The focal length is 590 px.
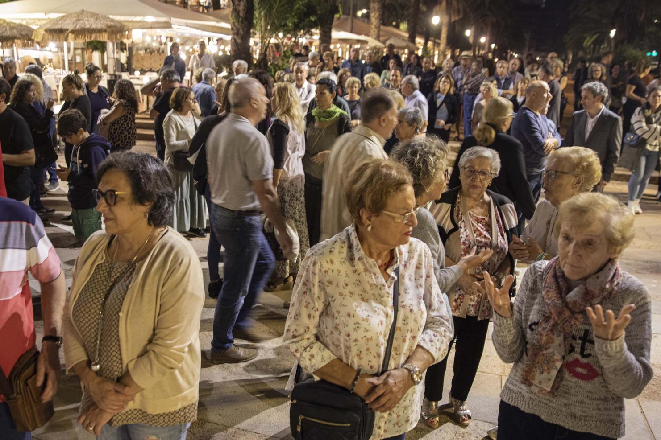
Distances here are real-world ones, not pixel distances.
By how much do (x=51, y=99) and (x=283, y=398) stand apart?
283 inches

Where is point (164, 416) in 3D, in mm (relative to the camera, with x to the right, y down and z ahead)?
(-627, 745, 2186)

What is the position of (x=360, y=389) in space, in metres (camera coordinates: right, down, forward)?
(0.11, 0.64, 2.23)

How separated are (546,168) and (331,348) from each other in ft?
6.84

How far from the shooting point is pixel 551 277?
7.84 ft

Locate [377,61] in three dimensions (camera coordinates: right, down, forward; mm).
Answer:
(1291, -4434, 16696)

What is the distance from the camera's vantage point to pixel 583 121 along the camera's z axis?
7.47 metres

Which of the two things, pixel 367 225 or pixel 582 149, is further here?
pixel 582 149

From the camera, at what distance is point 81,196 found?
5359 mm

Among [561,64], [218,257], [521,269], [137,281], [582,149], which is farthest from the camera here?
[561,64]

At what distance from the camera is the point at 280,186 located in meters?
5.72

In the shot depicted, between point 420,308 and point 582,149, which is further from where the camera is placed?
point 582,149

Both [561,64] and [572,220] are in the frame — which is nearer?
[572,220]

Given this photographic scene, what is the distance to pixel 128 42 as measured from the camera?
21.1m

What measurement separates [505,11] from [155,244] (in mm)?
64147

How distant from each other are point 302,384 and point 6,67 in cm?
985

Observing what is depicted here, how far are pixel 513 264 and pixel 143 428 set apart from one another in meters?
2.36

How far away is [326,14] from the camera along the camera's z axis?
19945 mm

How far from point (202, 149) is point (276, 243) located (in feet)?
4.69

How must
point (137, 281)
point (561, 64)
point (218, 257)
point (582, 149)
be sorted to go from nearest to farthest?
1. point (137, 281)
2. point (582, 149)
3. point (218, 257)
4. point (561, 64)

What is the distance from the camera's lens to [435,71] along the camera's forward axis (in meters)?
16.5

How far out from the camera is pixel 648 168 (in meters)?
9.61

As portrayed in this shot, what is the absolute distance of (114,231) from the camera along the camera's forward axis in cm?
213
